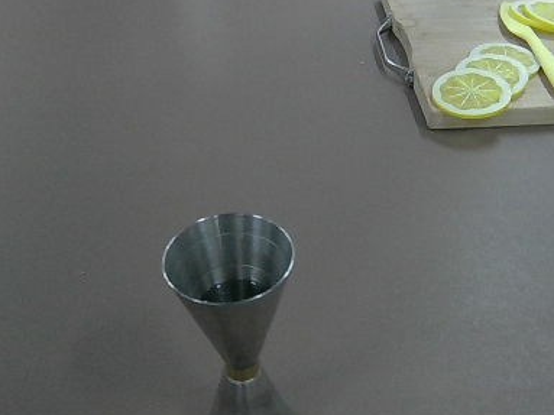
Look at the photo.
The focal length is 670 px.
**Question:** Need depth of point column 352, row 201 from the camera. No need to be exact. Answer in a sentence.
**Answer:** From the viewpoint of this photo, point column 352, row 201 is 44 cm away.

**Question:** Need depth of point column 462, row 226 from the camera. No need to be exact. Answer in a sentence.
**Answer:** From the viewpoint of this photo, point column 462, row 226 is 42 cm away.

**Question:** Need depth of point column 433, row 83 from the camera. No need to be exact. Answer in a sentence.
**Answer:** From the viewpoint of this photo, point column 433, row 83 is 52 cm away.

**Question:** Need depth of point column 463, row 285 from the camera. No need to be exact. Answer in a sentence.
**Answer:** From the viewpoint of this photo, point column 463, row 285 is 38 cm away.

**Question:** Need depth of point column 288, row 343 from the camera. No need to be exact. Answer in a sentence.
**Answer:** From the viewpoint of this photo, point column 288, row 343 is 36 cm away.

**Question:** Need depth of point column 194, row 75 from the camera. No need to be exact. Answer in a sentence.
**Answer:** From the viewpoint of this photo, point column 194, row 75 is 57 cm away.

